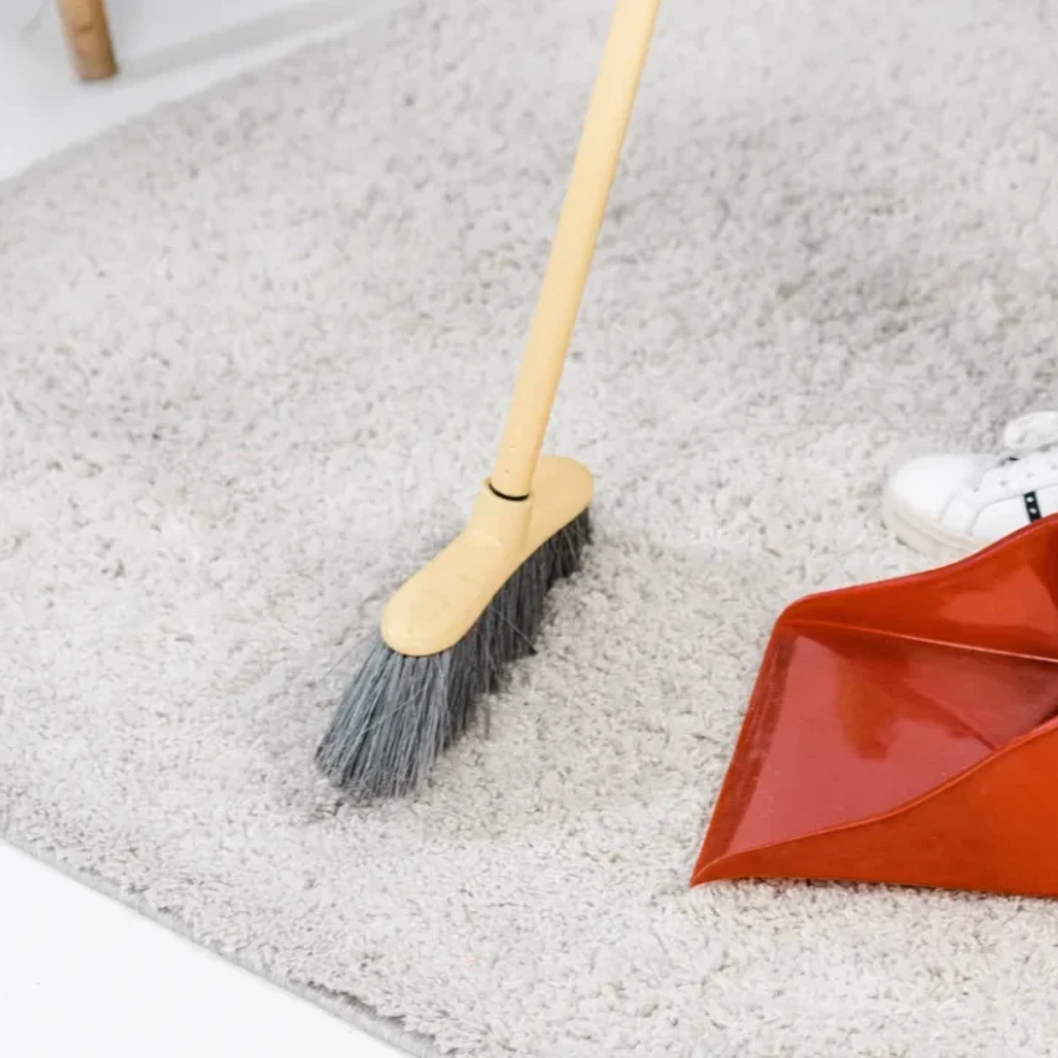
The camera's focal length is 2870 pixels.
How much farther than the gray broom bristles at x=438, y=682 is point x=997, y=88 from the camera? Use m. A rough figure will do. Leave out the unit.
0.7

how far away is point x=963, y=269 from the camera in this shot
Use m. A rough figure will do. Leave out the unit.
2.0

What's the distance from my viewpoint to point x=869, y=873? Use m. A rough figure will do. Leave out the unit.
1.5

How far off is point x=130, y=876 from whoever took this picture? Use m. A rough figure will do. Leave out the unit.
1.5

